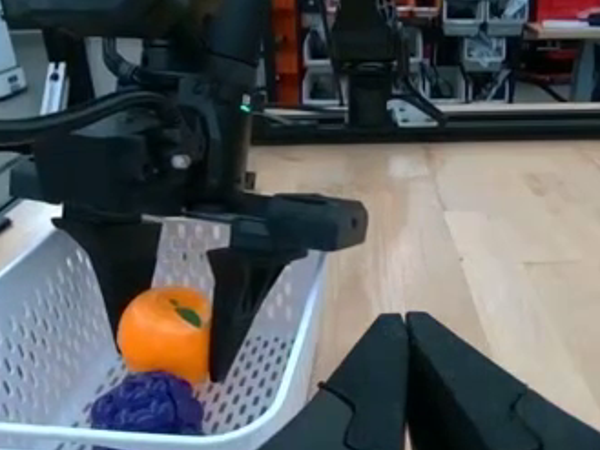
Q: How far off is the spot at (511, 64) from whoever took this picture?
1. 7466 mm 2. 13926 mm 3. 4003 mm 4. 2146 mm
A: 4
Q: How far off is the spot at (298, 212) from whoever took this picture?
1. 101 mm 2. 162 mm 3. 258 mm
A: 3
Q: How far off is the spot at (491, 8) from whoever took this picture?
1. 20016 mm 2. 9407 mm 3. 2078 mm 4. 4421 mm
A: 3
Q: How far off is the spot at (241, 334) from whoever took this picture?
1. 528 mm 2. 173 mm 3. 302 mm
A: 3
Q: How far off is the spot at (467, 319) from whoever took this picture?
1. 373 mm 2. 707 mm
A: 1
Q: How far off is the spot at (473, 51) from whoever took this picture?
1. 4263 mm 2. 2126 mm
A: 2
